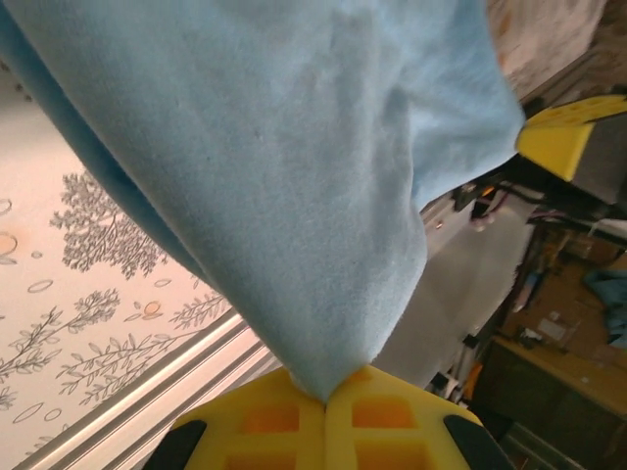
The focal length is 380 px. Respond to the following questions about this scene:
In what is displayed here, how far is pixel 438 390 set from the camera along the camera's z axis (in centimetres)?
71.9

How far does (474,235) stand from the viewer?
52.5cm

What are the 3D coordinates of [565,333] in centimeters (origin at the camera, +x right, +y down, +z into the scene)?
(112.1, 44.1, 170.2)

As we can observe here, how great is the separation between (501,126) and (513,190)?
9.27 inches

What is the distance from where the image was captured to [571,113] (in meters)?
0.235

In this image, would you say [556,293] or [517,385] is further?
[517,385]

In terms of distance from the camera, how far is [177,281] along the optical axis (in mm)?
193

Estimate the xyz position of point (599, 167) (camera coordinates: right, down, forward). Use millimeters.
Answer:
(166, -40, 222)

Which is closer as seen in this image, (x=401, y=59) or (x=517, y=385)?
(x=401, y=59)

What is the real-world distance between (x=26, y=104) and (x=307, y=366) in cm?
12.0

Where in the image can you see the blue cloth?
(295, 196)

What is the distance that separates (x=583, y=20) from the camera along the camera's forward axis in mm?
478

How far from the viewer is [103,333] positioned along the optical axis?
6.86 inches

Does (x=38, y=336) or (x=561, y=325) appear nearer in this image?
(x=38, y=336)

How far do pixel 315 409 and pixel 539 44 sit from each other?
47.8 centimetres

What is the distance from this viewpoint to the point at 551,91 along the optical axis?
50.5 centimetres

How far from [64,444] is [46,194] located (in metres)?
0.129

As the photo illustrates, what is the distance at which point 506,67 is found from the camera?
1.215 ft
